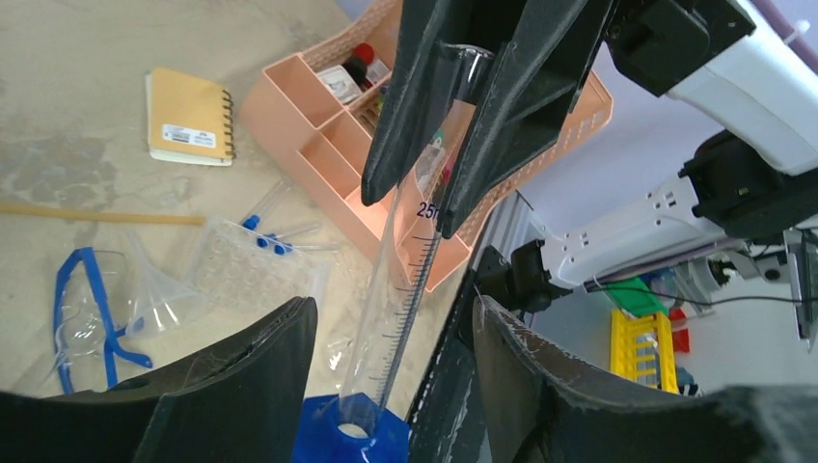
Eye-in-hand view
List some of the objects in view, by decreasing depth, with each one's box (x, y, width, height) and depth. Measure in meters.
green plastic object: [606, 277, 62, 40], 0.902 m
yellow plastic basket: [610, 310, 69, 84], 0.847 m
pink plastic organizer: [238, 0, 375, 291], 0.496 m
yellow spiral notebook: [146, 68, 89, 98], 0.446 m
clear plastic funnel: [125, 230, 83, 108], 0.371 m
beige rubber tube: [0, 203, 205, 23], 0.325 m

